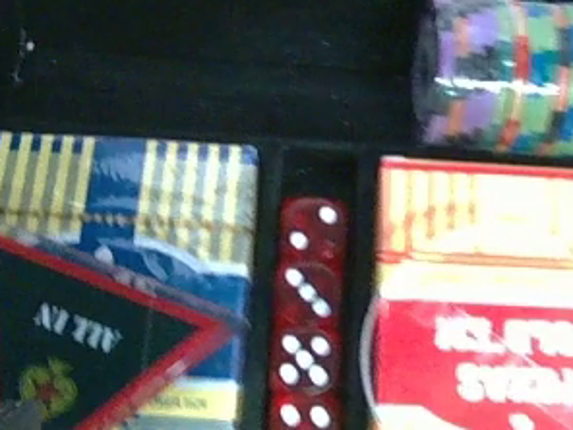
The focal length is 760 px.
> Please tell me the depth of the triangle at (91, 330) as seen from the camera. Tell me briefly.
The camera sees the triangle at (91, 330) at a depth of 17.2 centimeters.
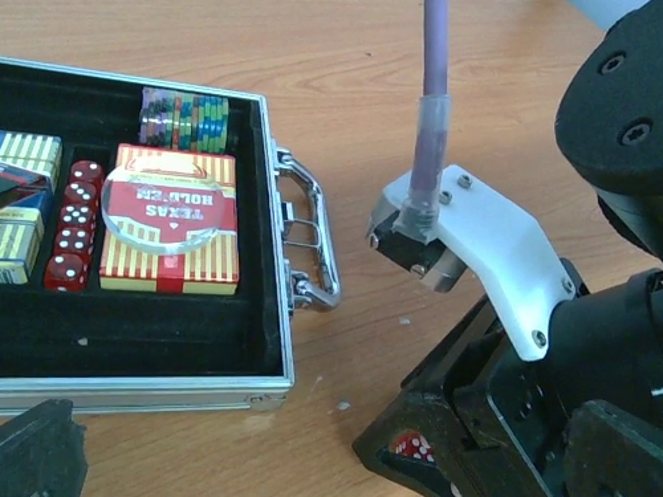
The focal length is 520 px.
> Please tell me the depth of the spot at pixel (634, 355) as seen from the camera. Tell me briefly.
The camera sees the spot at pixel (634, 355) at a depth of 14.9 centimeters.
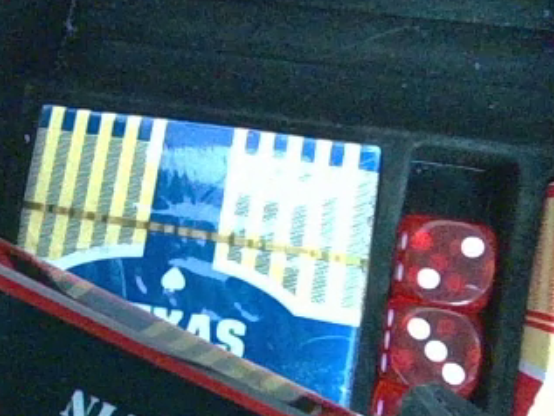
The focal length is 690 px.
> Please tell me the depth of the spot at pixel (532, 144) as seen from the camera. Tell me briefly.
The camera sees the spot at pixel (532, 144) at a depth of 13.5 centimeters.
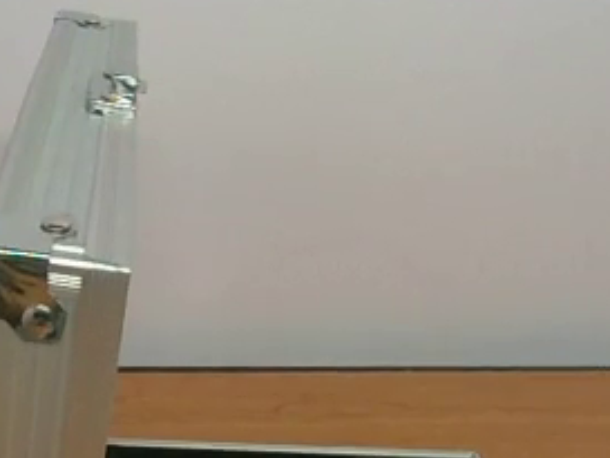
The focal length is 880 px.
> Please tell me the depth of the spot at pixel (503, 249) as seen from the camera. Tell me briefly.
The camera sees the spot at pixel (503, 249) at a depth of 59.6 centimeters.
